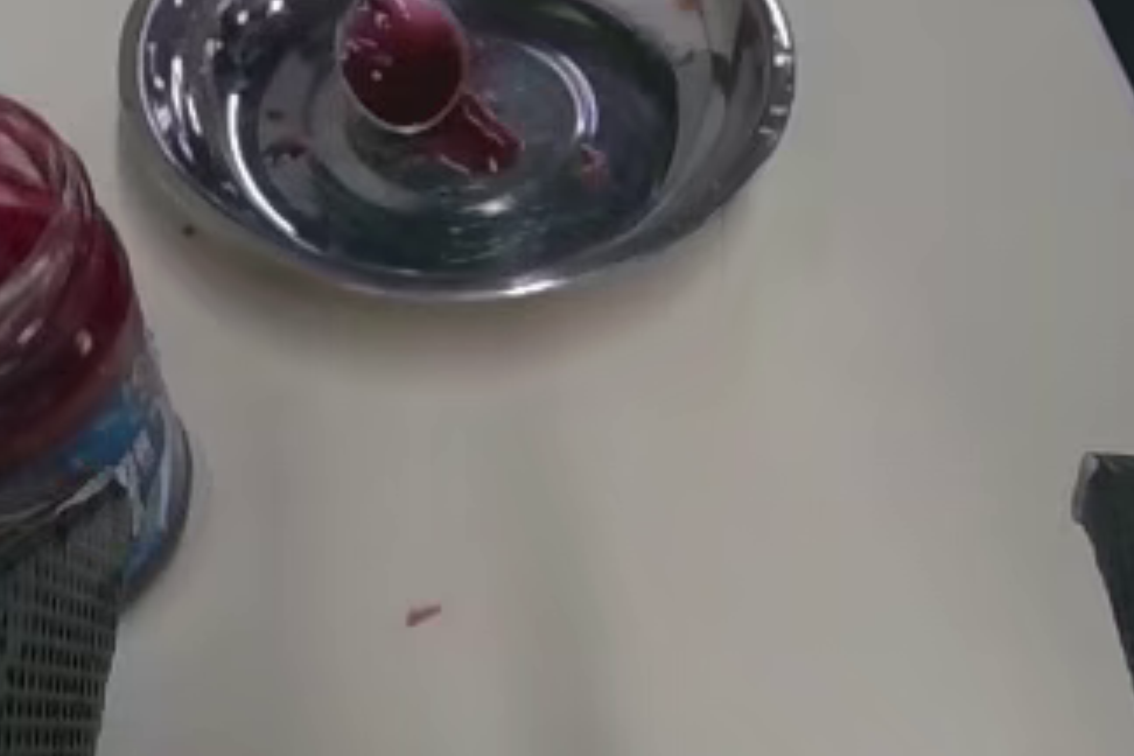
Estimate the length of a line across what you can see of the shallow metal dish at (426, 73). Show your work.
Physical span ≈ 14.1 cm
Opposite edges: (120, 73), (792, 73)
Span in the image = 792 − 120 = 672 px
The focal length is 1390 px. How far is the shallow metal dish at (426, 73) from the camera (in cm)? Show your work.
Depth = focal length × physical span ÷ span in the image = 1390 × 14.1 ÷ 672 = 29.2 cm
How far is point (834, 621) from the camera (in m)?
0.240
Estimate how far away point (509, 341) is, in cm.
27.7
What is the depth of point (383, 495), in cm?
25.6
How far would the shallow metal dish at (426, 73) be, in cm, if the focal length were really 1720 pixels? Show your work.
Depth = focal length × physical span ÷ span in the image = 1720 × 14.1 ÷ 672 = 36.1 cm
